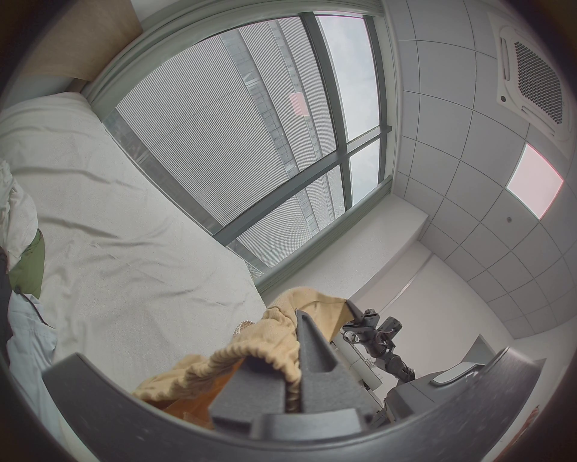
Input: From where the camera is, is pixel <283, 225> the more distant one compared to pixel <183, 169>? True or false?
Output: true
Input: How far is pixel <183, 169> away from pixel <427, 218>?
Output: 10.6 ft
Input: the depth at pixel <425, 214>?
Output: 6.7 ft
